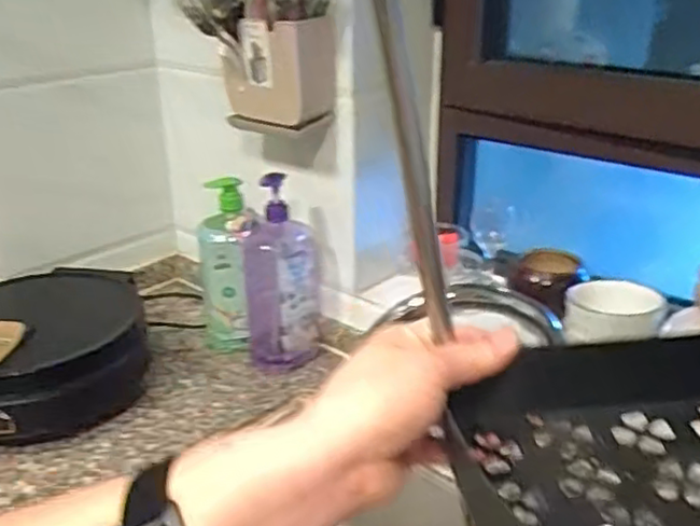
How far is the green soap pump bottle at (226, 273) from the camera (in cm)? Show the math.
Edge pixels: (229, 176), (218, 348)
Physical size: about 26.0 cm
Apparent size = sqrt((229 - 218)^2 + (348 - 176)^2) = 172 px
Focal length: about 740 px
Distance = focal length * physical size / apparent size = 740 * 26.0 / 172 = 111.9 cm
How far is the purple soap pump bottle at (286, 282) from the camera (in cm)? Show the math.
Edge pixels: (274, 172), (287, 369)
Physical size: about 28.7 cm
Apparent size = sqrt((287 - 274)^2 + (369 - 172)^2) = 197 px
Distance = focal length * physical size / apparent size = 740 * 28.7 / 197 = 107.8 cm
